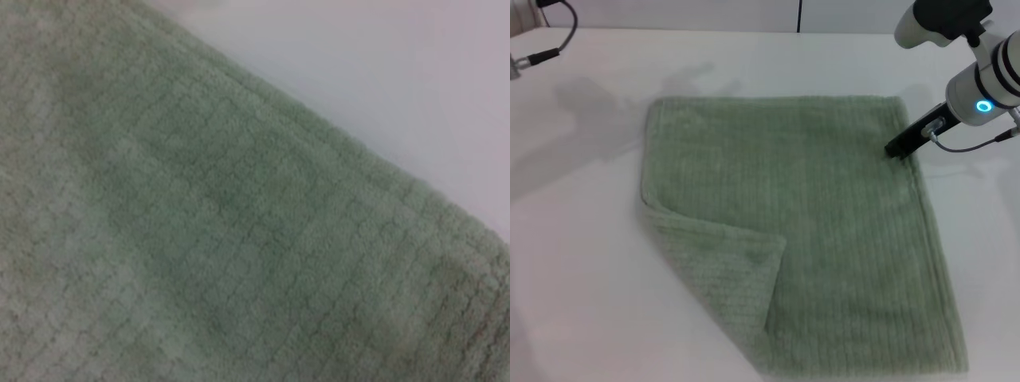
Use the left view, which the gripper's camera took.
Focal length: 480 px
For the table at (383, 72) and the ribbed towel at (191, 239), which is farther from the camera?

the table

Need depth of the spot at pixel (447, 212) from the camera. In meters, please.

about 0.207 m

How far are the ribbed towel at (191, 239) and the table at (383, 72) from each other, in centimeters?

about 12.9 cm

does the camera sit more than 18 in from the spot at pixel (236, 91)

no

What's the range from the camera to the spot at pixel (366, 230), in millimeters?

about 205 mm

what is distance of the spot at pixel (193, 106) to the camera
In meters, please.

about 0.234 m

